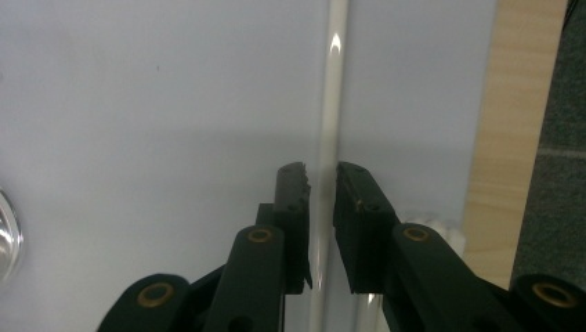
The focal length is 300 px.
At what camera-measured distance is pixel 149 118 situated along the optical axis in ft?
0.409

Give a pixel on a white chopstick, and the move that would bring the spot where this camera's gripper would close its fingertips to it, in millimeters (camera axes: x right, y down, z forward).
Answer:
(335, 89), offset (8, -37, 7)

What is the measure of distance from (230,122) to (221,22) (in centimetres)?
3.9

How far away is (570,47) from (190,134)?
3.195 feet

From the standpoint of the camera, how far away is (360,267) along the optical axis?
3.00 inches

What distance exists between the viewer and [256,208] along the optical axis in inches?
5.02

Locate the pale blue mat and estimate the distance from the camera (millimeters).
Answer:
(172, 104), 123 millimeters

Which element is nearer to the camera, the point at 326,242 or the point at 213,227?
the point at 326,242

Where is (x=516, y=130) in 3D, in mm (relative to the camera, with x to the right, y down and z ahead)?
(102, -16, 136)

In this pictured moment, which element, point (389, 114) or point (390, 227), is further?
point (389, 114)

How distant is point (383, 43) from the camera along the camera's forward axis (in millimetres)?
117

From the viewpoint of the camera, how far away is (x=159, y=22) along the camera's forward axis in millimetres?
119

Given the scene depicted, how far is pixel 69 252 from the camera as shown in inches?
5.27

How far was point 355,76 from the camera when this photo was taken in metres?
0.119

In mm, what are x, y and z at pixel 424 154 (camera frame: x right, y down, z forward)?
(53, -5, 121)

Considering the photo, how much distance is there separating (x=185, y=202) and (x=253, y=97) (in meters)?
0.053

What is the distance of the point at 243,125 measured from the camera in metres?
0.123

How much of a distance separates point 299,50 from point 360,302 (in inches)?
4.23

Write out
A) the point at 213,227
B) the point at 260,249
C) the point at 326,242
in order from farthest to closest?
1. the point at 213,227
2. the point at 326,242
3. the point at 260,249
